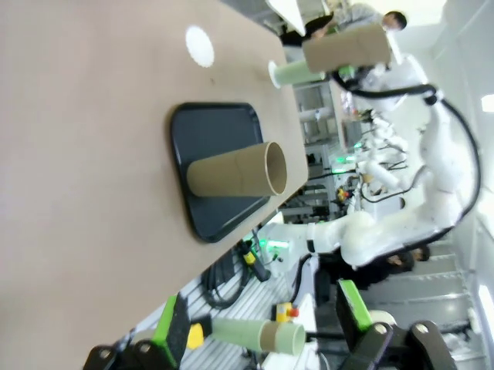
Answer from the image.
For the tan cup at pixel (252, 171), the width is 71 mm.
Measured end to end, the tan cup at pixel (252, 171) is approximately 170 mm.
